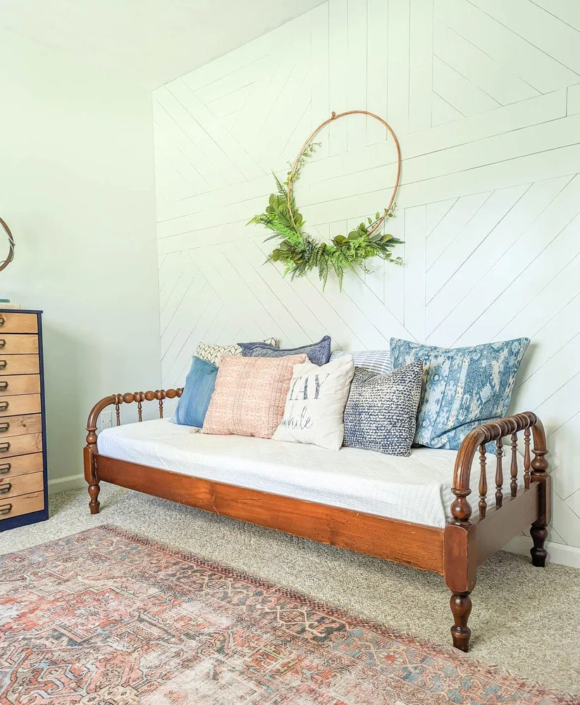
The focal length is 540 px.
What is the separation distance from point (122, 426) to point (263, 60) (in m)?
2.35

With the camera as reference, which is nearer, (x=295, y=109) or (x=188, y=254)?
(x=295, y=109)

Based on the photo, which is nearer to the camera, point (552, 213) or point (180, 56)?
point (552, 213)

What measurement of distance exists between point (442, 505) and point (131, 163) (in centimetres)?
330

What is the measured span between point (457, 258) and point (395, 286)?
35 centimetres

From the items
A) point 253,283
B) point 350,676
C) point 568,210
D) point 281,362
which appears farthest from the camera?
point 253,283

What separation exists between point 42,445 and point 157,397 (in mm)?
729

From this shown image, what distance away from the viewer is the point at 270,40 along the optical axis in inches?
129

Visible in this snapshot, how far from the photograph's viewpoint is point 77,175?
3557mm

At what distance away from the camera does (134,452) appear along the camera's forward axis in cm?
274

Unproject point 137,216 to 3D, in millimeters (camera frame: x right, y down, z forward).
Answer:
(-1106, -986, 3922)

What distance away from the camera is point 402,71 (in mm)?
2682

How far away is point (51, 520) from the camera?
2.85 meters

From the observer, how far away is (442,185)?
8.38 feet

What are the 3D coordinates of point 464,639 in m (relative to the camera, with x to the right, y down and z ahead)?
(0.50, 0.83, 1.56)

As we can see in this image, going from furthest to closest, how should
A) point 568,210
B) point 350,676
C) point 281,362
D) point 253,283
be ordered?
point 253,283 > point 281,362 > point 568,210 > point 350,676

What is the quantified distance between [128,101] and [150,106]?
0.19 m

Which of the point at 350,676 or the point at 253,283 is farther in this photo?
the point at 253,283

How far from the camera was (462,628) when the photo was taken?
1.57 metres

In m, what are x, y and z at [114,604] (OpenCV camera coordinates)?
(-0.60, 0.87, 1.85)

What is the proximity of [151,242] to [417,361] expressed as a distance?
8.15 ft

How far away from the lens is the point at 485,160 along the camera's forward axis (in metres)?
2.41

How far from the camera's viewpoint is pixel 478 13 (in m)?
2.41
